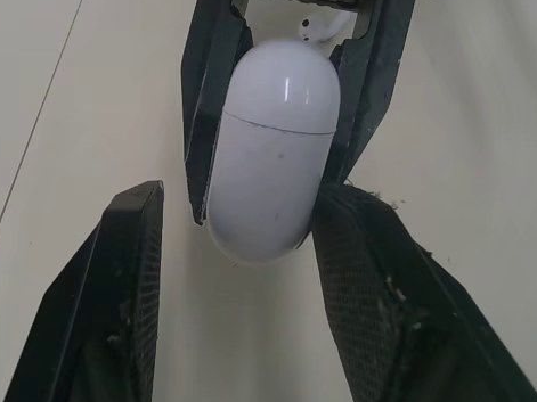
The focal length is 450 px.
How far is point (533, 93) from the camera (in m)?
0.21
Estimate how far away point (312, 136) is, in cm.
8.1
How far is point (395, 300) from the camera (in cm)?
6.1
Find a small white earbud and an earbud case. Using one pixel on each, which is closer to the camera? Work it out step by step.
Small white earbud: pixel (322, 24), depth ≈ 25.3 cm
Earbud case: pixel (271, 153), depth ≈ 8.0 cm
Compare the depths: 8.0 < 25.3
Closer: earbud case
